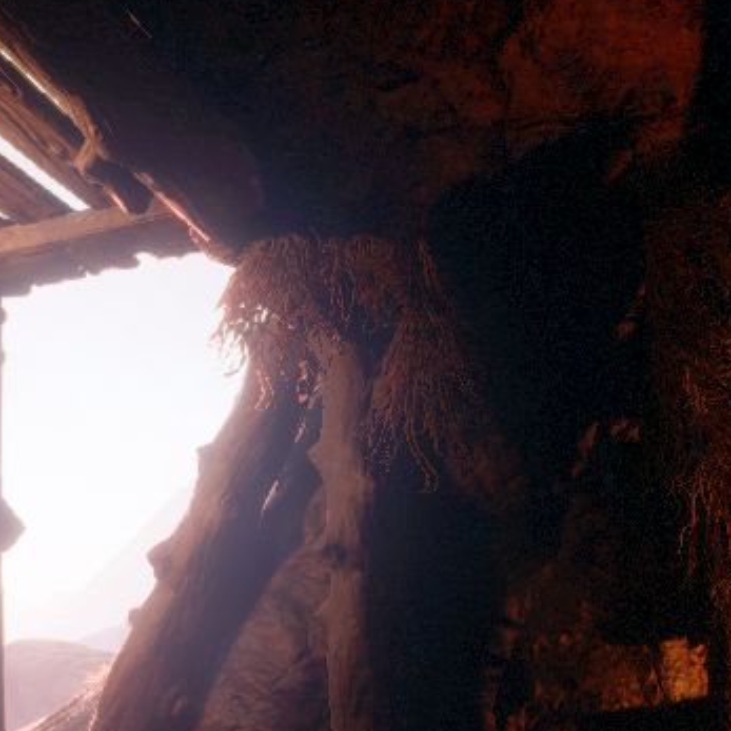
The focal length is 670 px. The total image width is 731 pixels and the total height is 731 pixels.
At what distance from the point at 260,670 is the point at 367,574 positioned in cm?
92

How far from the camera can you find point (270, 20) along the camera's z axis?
265 centimetres

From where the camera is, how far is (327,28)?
266 centimetres

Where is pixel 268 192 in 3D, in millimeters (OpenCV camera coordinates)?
(-428, -805, 3483)

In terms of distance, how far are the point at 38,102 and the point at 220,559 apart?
2.32m

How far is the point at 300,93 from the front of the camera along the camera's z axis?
2949 millimetres

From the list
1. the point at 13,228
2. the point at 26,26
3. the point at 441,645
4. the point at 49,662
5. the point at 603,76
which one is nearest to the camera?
the point at 26,26

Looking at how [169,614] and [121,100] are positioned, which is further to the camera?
[169,614]

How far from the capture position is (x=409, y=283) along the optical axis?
3.18 metres

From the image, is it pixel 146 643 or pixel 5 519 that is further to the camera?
pixel 5 519

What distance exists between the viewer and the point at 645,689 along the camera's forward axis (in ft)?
10.2

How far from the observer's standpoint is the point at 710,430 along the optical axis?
8.77ft

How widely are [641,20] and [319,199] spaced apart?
5.33 feet

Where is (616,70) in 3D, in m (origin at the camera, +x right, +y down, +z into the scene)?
(1.07, -1.22, 2.85)

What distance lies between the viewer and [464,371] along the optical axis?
316cm

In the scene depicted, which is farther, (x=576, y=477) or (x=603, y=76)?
(x=576, y=477)

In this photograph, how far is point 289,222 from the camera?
337 centimetres

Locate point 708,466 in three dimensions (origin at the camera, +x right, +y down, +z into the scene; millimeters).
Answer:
(1387, 407, 2504)

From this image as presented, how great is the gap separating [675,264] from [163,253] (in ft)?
9.97

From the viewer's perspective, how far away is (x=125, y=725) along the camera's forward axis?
354cm

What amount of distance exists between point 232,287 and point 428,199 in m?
1.03

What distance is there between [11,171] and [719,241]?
355 cm

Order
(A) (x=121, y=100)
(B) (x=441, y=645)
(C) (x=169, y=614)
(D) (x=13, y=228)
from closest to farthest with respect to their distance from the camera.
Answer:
1. (A) (x=121, y=100)
2. (B) (x=441, y=645)
3. (C) (x=169, y=614)
4. (D) (x=13, y=228)
